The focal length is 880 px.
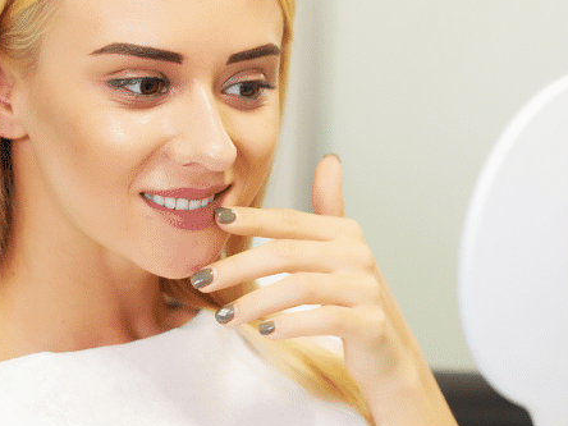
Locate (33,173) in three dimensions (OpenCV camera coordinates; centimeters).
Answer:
(-22, -4, 77)

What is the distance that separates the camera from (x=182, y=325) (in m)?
0.88

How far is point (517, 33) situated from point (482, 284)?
1.06m

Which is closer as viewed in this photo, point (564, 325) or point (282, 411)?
point (564, 325)

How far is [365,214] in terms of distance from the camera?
1.67m

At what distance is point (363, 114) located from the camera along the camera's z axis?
1647 mm

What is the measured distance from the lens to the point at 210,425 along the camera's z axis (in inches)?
31.0

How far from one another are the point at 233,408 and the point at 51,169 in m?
0.28

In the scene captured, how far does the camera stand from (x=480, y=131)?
1.60m

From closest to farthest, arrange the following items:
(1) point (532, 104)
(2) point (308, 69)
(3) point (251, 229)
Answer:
1. (1) point (532, 104)
2. (3) point (251, 229)
3. (2) point (308, 69)

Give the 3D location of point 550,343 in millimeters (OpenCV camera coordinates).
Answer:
(192, 94, 664)

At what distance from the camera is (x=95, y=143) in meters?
0.65

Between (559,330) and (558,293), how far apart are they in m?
0.03

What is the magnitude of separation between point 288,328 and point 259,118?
0.17 metres

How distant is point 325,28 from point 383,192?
32 cm

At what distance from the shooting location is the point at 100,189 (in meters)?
0.66

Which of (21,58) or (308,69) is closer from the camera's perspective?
(21,58)

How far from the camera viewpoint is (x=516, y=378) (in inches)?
25.3

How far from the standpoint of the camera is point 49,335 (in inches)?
31.1

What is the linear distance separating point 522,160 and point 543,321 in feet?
0.42

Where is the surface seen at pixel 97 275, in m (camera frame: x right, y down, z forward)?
(-0.17, 0.06, 0.80)

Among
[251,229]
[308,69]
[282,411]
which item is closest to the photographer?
[251,229]
